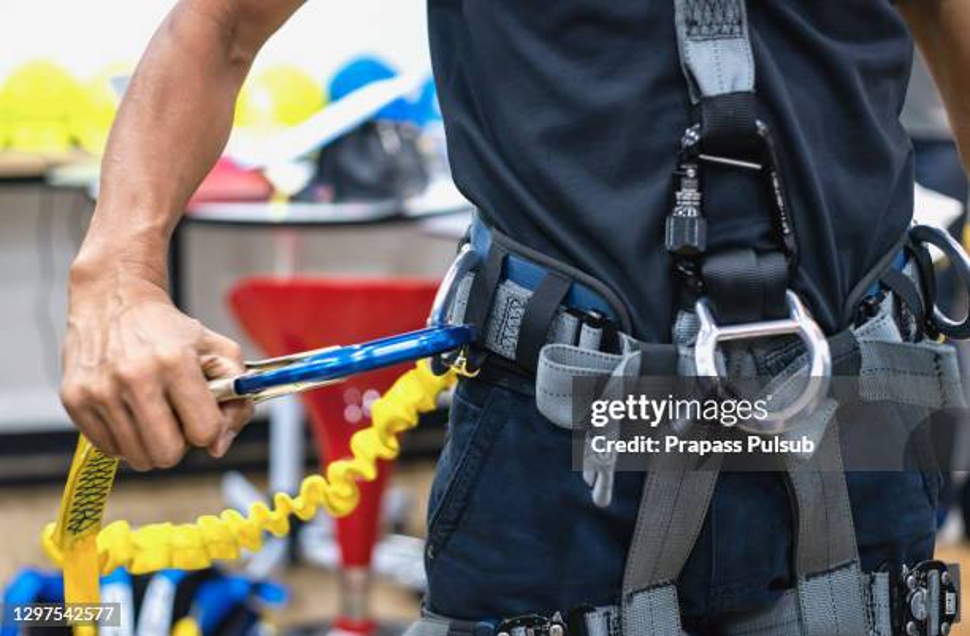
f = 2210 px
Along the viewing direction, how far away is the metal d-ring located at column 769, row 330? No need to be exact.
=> 5 feet.
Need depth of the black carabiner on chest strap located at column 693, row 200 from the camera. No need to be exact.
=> 5 feet.
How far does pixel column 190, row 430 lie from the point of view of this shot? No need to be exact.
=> 5 feet.
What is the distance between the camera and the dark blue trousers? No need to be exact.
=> 5 feet.
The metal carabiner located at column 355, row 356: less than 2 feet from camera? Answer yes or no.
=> No.
